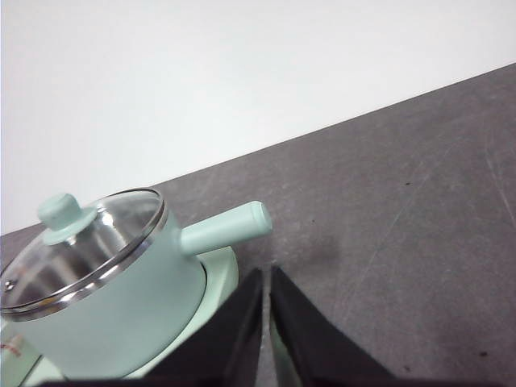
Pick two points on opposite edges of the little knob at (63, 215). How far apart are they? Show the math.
True span ~ 3.8 cm
Opposite edges: (53, 196), (74, 235)
Apparent span = sqrt((74 - 53)**2 + (235 - 196)**2) = 44 px
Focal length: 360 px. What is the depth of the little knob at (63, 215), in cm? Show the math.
Distance = focal length * true span / apparent span = 360 * 3.8 / 44 = 31.1 cm
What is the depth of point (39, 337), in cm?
27.0
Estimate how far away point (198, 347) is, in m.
0.075
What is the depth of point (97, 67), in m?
0.733
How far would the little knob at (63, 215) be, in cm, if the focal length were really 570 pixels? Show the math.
Distance = focal length * true span / apparent span = 570 * 3.8 / 44 = 49.2 cm
